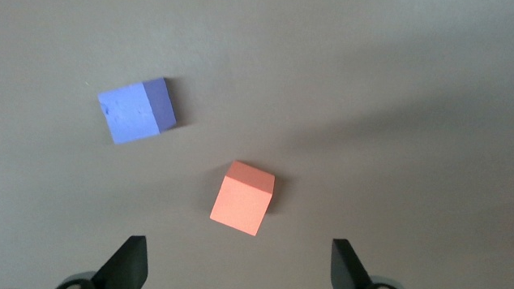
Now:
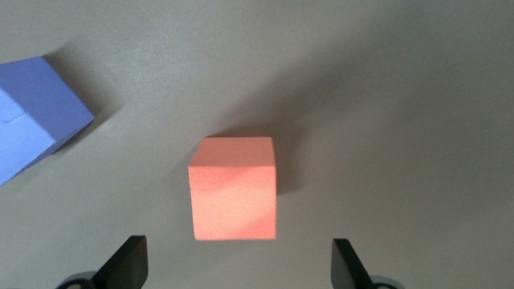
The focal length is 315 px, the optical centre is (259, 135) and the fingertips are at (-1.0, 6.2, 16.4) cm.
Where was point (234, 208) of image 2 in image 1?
[240, 209]
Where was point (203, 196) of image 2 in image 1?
[225, 195]
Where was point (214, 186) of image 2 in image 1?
[233, 191]
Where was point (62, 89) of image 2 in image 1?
[167, 101]
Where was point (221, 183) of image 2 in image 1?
[238, 191]
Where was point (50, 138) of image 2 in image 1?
[158, 130]
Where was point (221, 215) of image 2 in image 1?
[230, 210]
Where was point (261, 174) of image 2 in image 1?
[262, 195]
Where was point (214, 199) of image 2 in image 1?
[230, 199]
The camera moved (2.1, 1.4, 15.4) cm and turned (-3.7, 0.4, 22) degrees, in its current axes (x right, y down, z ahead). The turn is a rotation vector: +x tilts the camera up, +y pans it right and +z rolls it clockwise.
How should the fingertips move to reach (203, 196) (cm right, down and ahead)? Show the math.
In image 1: (225, 195)
Lens distortion: small
Without the rotation = (225, 195) rotated by (3.7, -0.4, -22) degrees = (244, 183)
Disparity in x = 244 − 203 = 41 px
Pixels from centre = 244 − 259 = -15 px
Depth = (focal length × move right − pixels from centre × move ahead) / disparity = (315 × 2.1 − (-15) × 15.4) / 41 = (661.5 − (-231)) / 41 = 892.5 / 41 = 21.8 cm
Right of the camera = (x − centre x) × depth / focal length = (203 − 259) × 21.8 / 315 = -3.9 cm
Down from the camera = (y − centre y) × depth / focal length = (196 − 135) × 21.8 / 315 = 4.2 cm
Offset = (right, down, depth) − fingertips = (-3.9, 4.2, 21.8) − (-1.0, 6.2, 16.4) = (-2.9, -2.0, 5.4) cm
If I closed now, would that point be between the fingertips? no
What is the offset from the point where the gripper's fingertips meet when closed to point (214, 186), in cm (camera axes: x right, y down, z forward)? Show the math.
In image 1: (233, 191)
Lens distortion: small
Without the rotation = (233, 191) rotated by (3.7, -0.4, -22) degrees = (250, 177)
Disparity in x = 250 − 214 = 36 px
Pixels from centre = 250 − 259 = -9 px
Depth = (focal length × move right − pixels from centre × move ahead) / disparity = (315 × 2.1 − (-9) × 15.4) / 36 = (661.5 − (-138.6)) / 36 = 800.1 / 36 = 22.2 cm
Right of the camera = (x − centre x) × depth / focal length = (214 − 259) × 22.2 / 315 = -3.2 cm
Down from the camera = (y − centre y) × depth / focal length = (186 − 135) × 22.2 / 315 = 3.6 cm
Offset = (right, down, depth) − fingertips = (-3.2, 3.6, 22.2) − (-1.0, 6.2, 16.4) = (-2.2, -2.6, 5.8) cm
If I closed now, would that point be between the fingertips? no
